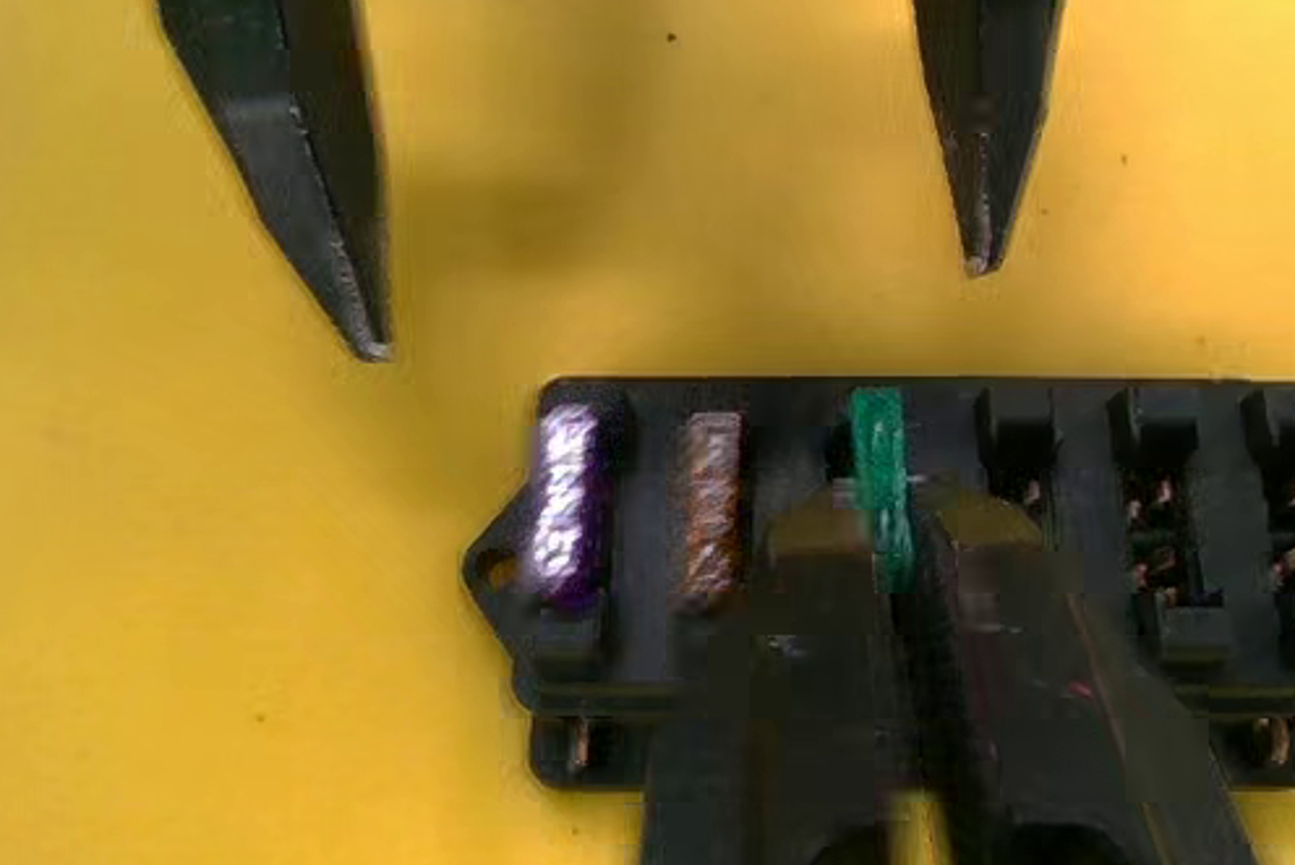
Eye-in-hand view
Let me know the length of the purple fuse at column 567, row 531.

I'd say 2.2 cm.

